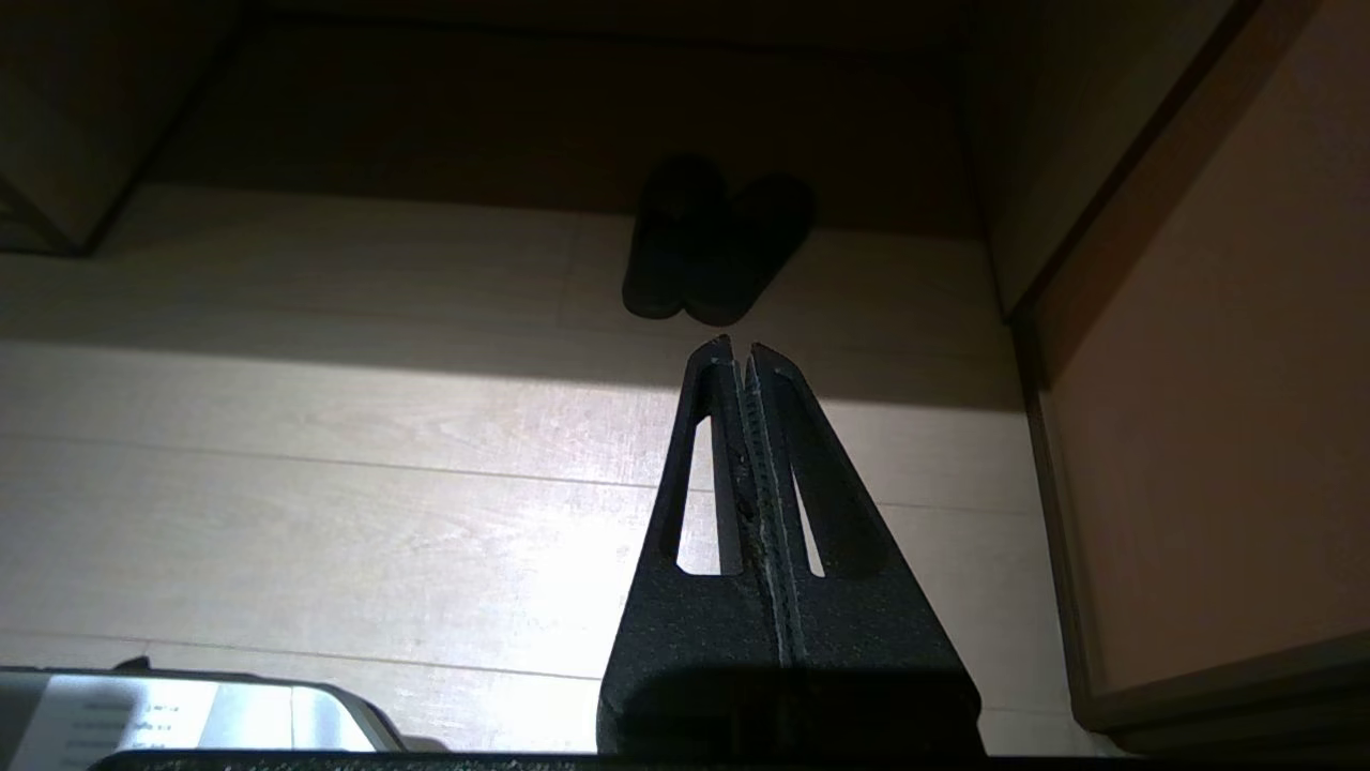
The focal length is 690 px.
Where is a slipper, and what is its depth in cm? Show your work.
Pixel: (682, 205)
Edge pixels: (634, 229), (716, 245)
Apparent span = sqrt((716 - 634)**2 + (245 - 229)**2) = 84 px
Real span ~ 11.3 cm
Depth = focal length * real span / apparent span = 690 * 11.3 / 84 = 92.8 cm
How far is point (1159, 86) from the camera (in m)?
0.58
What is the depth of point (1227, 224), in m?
0.52
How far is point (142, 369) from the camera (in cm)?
80.0
